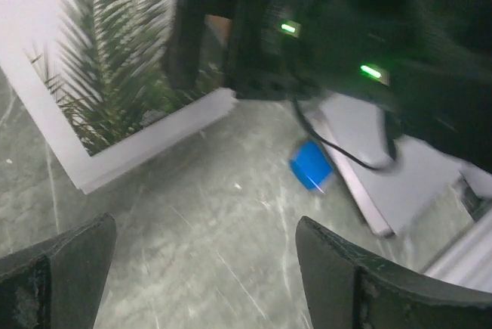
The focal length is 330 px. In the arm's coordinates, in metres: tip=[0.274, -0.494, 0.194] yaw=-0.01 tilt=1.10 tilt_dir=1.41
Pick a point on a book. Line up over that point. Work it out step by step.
Book: at (78, 49)
Where the gripper would land: (159, 233)
Offset right in the image ≈ -0.086 m
Offset up in the image ≈ 0.162 m
Image right, in the arm's axes = (cos(yaw), sin(yaw)) = (cos(-0.01), sin(-0.01)) = (1.000, -0.010)
Image up, in the arm's axes = (-sin(yaw), cos(yaw)) = (0.010, 1.000)
Move = offset right × image right + offset up × image up = -0.086 × (1.000, -0.010) + 0.162 × (0.010, 1.000) = (-0.084, 0.163) m
Goal = tip + move = (0.274, -0.494) + (-0.084, 0.163) = (0.190, -0.331) m
Distance to move = √((-0.084)² + 0.163²) = 0.183 m
Lined up already (within 0.02 m)? 0.183 ≥ 0.02, so no
